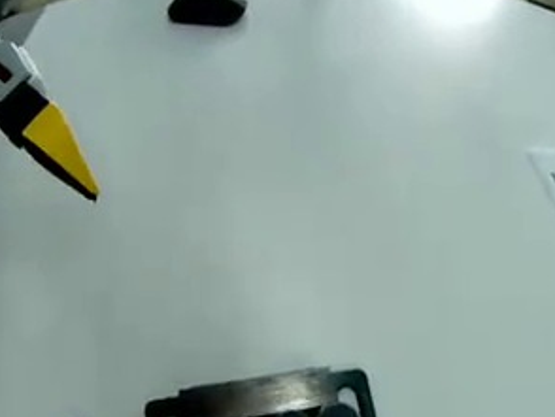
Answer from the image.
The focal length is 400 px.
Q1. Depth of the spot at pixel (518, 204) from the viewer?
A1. approximately 12.8 inches

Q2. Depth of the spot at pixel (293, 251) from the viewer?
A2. approximately 11.1 inches

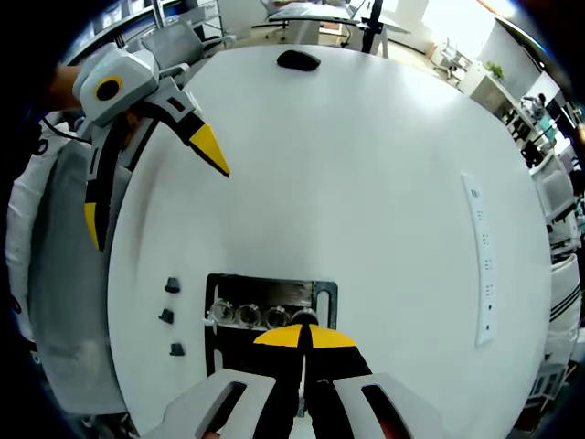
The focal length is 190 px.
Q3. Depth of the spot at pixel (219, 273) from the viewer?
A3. approximately 7.5 inches

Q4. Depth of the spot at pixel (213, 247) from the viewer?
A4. approximately 8.0 inches

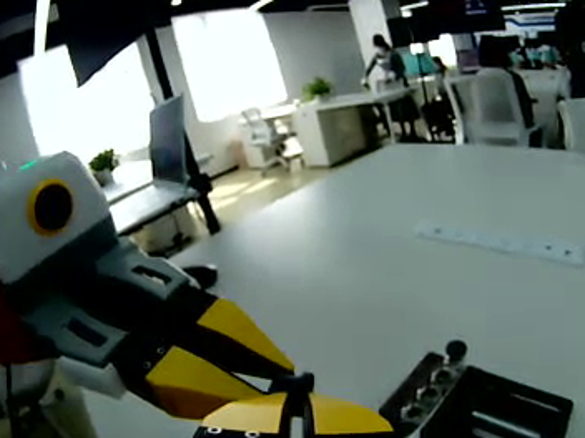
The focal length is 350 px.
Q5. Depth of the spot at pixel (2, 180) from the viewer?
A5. approximately 5.0 inches

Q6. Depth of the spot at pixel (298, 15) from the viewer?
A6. approximately 219.5 inches

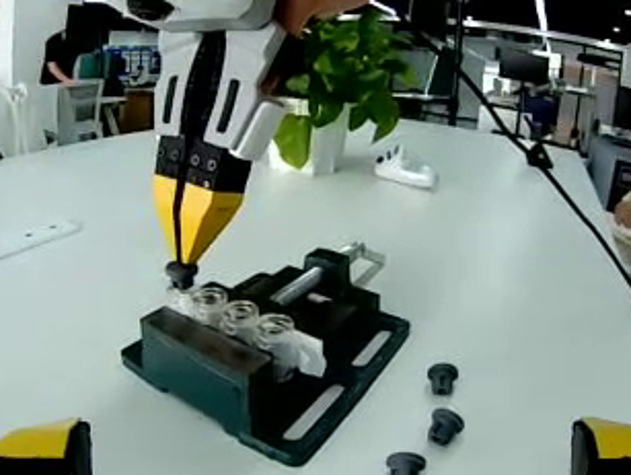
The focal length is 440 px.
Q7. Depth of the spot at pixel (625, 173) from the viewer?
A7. approximately 82.3 inches

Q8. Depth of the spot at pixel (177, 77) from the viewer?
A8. approximately 8.5 inches

